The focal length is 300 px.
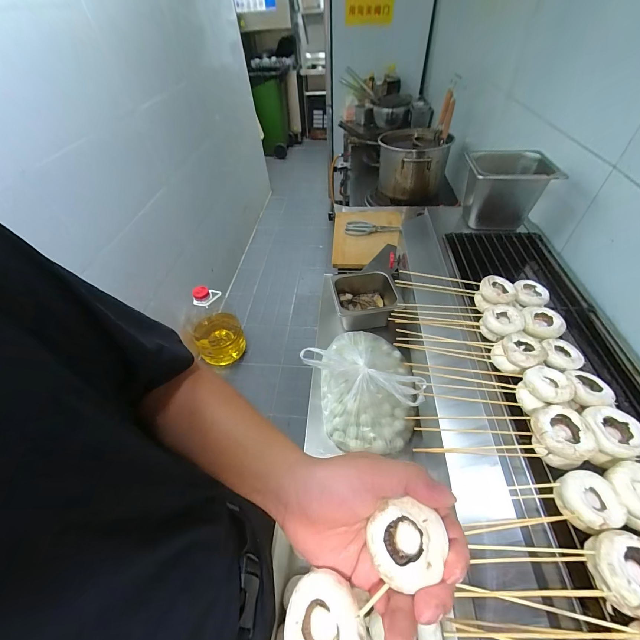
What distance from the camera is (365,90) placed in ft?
6.262

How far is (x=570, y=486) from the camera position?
296 millimetres

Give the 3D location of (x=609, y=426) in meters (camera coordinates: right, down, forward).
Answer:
(0.329, 0.121, 0.336)

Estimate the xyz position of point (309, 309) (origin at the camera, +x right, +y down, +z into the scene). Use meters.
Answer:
(-0.068, -0.066, 1.912)

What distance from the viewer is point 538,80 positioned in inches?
44.04

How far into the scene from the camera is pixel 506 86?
3.675 ft

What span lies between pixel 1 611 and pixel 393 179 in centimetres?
135.4

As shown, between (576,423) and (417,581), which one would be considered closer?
(417,581)

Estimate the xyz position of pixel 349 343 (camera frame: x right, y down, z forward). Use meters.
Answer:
(0.071, 0.055, 0.698)

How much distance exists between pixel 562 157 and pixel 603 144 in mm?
147

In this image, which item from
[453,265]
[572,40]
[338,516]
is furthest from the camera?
[572,40]

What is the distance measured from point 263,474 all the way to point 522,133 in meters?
1.760

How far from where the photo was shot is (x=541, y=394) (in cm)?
35.9

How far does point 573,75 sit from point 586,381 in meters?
1.400

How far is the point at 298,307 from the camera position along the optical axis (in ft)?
6.365

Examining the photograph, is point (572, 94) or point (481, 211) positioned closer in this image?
point (481, 211)

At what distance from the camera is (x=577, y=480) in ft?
0.977

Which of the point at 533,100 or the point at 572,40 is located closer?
the point at 572,40

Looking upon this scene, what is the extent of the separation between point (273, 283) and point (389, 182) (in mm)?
1218

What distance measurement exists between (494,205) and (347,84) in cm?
183.7

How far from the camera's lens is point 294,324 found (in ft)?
6.010

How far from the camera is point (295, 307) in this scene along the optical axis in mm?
1951

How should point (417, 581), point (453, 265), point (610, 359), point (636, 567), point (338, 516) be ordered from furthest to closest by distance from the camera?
point (453, 265), point (610, 359), point (636, 567), point (338, 516), point (417, 581)
